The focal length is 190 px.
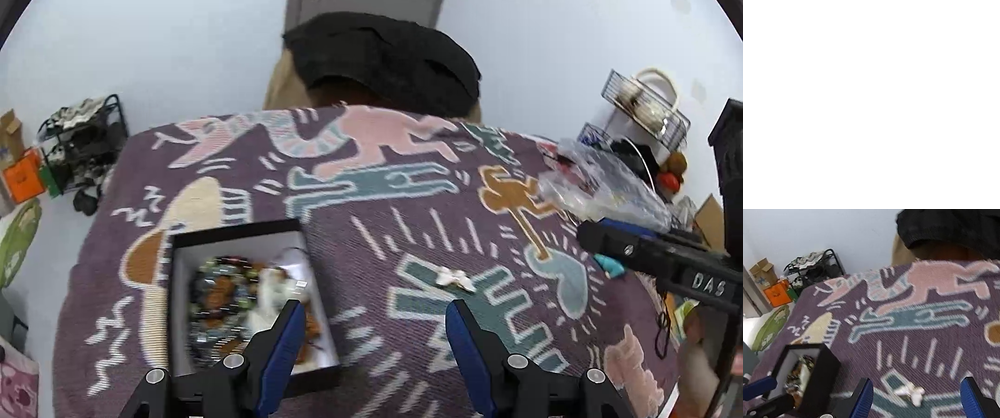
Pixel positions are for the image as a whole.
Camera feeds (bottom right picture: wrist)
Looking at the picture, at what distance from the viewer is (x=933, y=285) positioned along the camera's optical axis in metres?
0.40

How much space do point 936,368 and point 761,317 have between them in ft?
10.00

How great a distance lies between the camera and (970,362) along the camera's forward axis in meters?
0.24

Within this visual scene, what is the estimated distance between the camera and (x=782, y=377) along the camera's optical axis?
31.8 cm

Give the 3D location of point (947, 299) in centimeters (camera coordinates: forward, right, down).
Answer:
(35.7, 14.9, -3.1)

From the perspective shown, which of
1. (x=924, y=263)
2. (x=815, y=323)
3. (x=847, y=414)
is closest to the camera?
(x=847, y=414)

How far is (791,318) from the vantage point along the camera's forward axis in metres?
0.52

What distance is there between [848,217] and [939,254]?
135.3 cm

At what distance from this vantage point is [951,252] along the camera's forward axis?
1.857 ft

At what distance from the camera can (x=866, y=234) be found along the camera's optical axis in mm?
1720

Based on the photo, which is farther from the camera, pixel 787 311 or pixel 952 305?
pixel 787 311

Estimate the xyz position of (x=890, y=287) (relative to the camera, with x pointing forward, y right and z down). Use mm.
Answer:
(457, 45, -63)

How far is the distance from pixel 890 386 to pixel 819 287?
40.4 cm

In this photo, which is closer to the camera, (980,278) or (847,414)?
(847,414)

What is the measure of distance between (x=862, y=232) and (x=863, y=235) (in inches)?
1.03

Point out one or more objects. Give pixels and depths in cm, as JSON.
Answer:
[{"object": "box", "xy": [819, 380], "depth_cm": 27.5}]

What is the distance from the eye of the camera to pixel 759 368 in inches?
15.91

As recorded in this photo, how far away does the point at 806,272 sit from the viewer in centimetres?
197.5
